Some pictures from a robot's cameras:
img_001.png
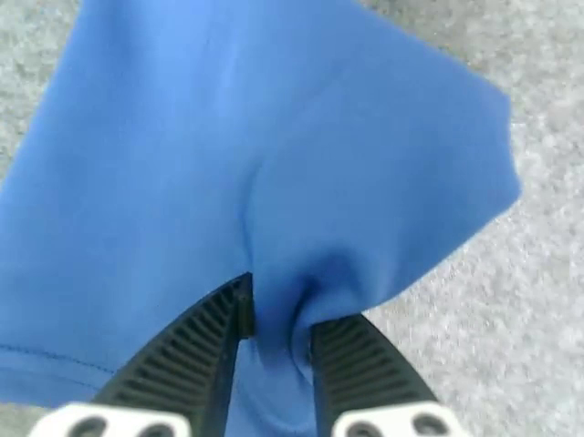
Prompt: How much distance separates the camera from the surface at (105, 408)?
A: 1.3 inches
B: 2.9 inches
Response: B

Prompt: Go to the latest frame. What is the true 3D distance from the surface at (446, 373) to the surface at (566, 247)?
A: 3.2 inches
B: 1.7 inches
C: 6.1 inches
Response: A

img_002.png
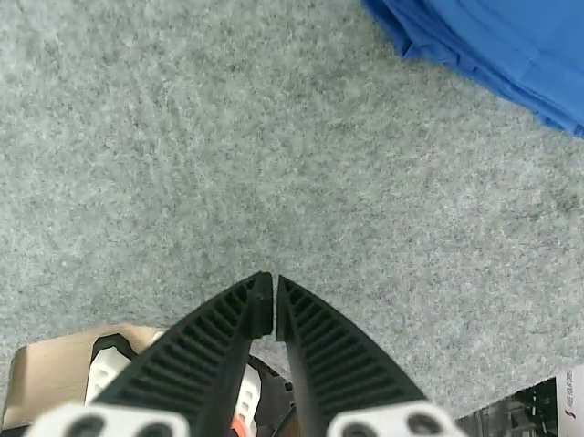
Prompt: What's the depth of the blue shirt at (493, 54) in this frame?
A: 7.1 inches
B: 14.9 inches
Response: A

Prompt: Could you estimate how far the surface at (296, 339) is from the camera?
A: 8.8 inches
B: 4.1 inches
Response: B

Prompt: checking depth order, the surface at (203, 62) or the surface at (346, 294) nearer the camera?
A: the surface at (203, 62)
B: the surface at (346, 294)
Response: A

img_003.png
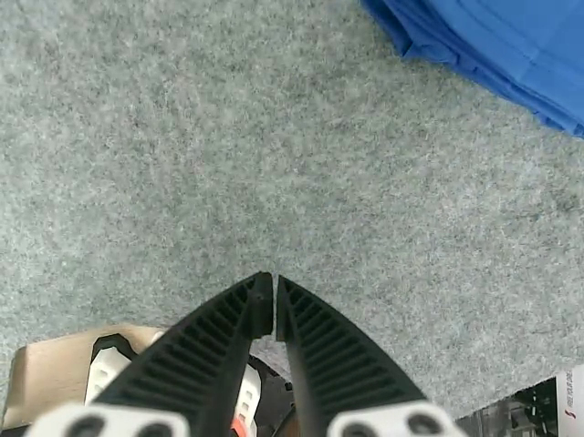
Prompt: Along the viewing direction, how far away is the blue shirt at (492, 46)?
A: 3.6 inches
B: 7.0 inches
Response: B

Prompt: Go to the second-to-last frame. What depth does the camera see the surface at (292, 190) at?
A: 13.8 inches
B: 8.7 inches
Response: B

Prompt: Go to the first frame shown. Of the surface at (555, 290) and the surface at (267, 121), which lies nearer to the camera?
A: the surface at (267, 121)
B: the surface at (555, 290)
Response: A

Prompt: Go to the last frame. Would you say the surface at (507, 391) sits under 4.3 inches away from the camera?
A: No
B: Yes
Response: A

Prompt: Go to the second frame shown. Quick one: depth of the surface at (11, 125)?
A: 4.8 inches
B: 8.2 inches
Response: B

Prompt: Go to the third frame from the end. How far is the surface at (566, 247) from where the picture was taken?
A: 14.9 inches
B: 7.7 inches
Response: B

